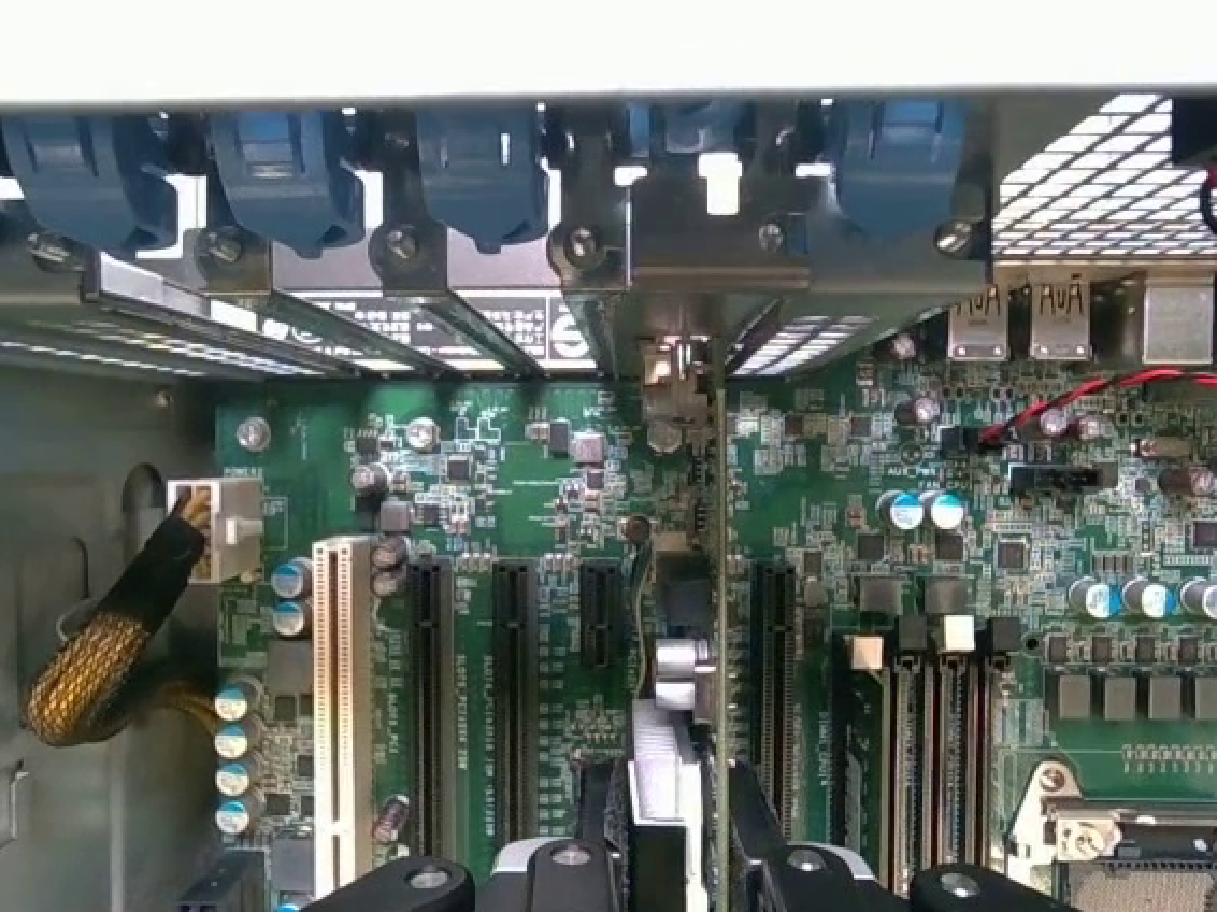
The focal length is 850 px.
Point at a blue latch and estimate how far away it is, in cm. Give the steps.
Pixel: (474, 171)
Edges: (423, 183), (541, 174)
Size in the image = sqrt((541 - 423)^2 + (183 - 174)^2) = 118 px
True size: about 1.2 cm
Depth = focal length * true size / size in the image = 850 * 1.2 / 118 = 8.6 cm
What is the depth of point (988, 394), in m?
0.201
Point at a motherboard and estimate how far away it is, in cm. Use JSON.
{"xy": [1121, 568], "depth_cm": 20.0}
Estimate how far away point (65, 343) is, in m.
0.130
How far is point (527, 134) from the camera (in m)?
0.082
